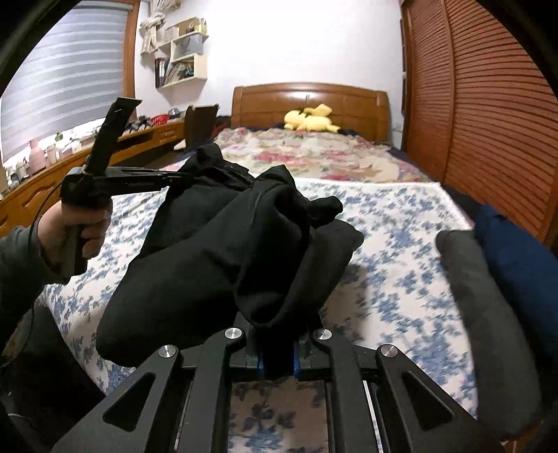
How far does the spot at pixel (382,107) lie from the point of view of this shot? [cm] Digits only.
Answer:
154.0
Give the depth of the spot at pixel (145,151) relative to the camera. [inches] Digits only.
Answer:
57.4
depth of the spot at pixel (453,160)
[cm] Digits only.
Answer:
67.1
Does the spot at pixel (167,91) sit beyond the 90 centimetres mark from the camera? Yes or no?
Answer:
yes
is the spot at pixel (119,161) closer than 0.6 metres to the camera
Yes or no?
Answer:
no
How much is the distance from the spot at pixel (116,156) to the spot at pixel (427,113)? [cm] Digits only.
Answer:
205.1
